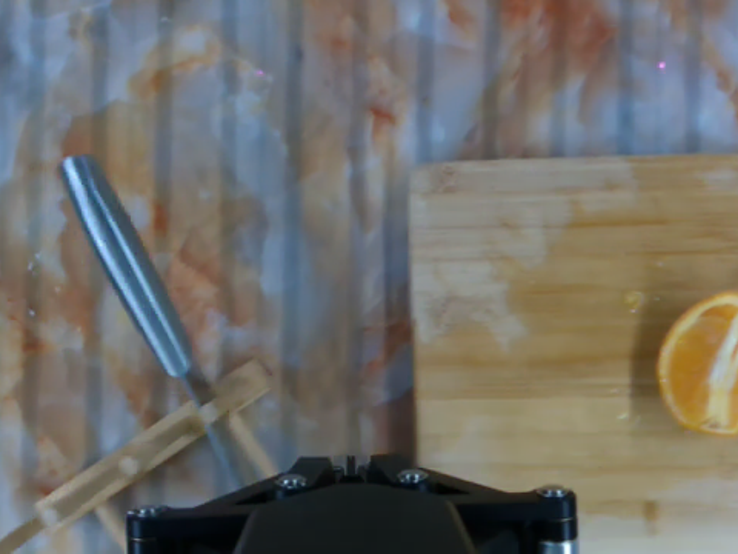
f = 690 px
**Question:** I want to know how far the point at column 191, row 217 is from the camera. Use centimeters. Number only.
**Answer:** 42.8

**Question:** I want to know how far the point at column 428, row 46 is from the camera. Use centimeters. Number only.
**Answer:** 42.8

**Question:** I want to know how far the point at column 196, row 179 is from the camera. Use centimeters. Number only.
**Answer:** 42.9

